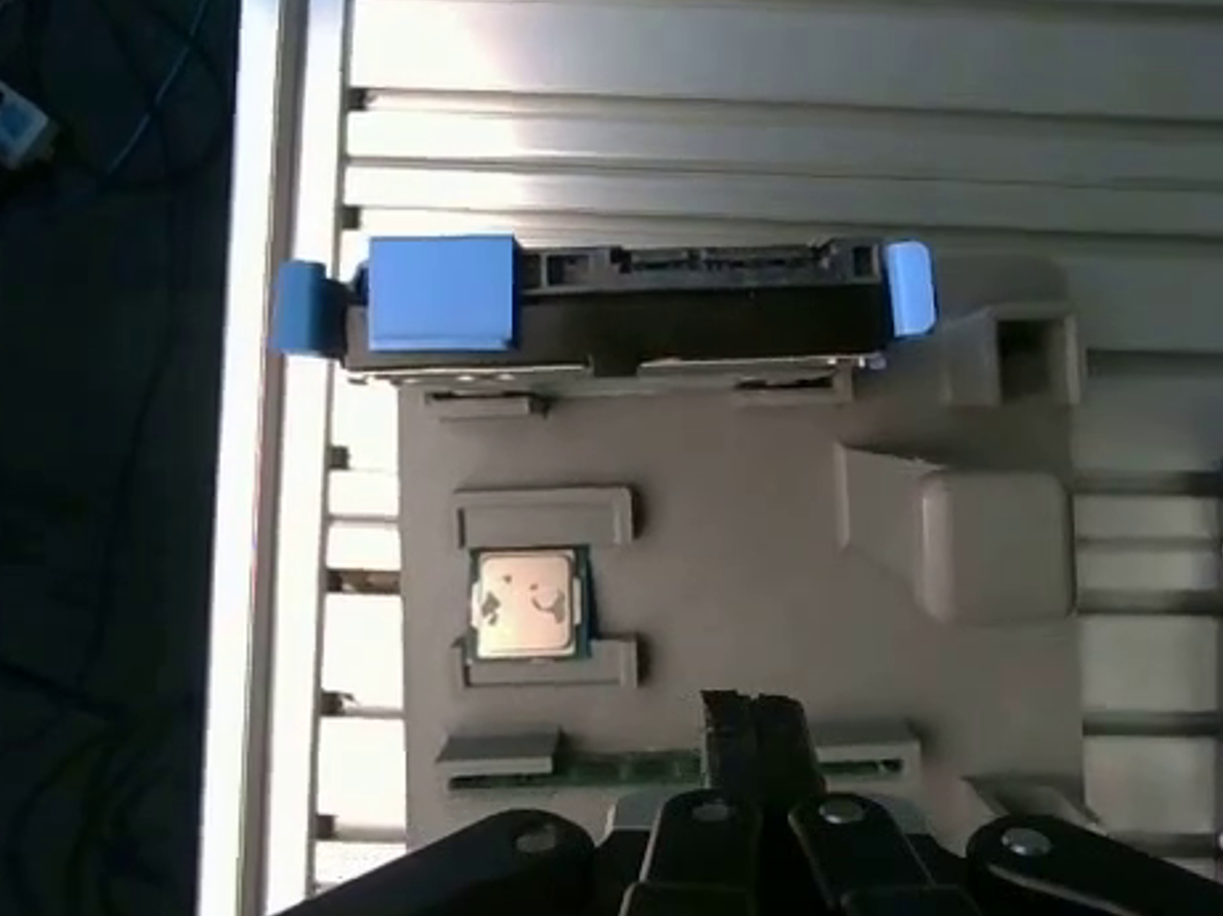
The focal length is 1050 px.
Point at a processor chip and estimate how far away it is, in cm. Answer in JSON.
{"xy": [526, 593], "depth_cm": 32.6}
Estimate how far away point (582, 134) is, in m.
0.349
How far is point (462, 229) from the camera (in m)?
0.347
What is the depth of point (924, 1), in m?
0.353
